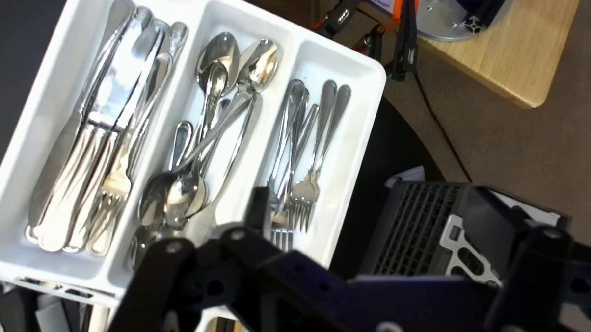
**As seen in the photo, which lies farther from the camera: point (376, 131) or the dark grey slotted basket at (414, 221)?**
point (376, 131)

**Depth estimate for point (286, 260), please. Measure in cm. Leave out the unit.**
9.5

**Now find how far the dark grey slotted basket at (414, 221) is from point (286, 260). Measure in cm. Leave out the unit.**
28.4

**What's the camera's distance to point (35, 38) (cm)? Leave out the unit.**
33.2

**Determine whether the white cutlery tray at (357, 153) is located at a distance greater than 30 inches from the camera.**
no

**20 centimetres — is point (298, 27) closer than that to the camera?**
no

